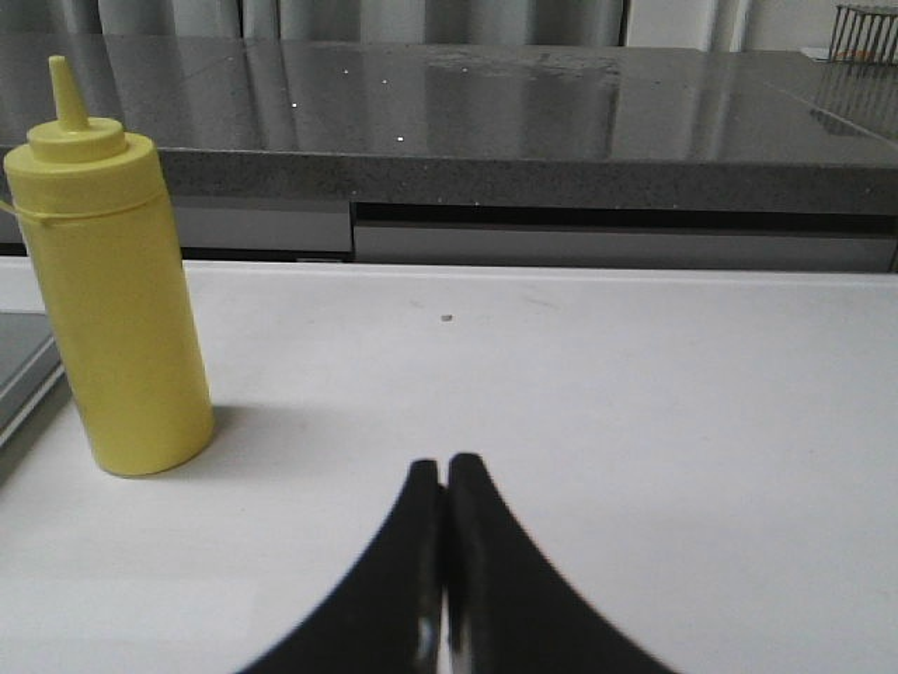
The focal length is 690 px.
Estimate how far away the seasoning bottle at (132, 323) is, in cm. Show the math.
Physical size ≈ 17.5 cm
Endpoints: (56, 119), (185, 462)
Size in the image = √((185 − 56)² + (462 − 119)²) = 366 px
Distance from the camera = focal length × physical size / size in the image = 690 × 17.5 / 366 = 33.0 cm
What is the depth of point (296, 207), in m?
0.577
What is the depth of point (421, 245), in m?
0.592
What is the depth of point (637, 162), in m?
0.535
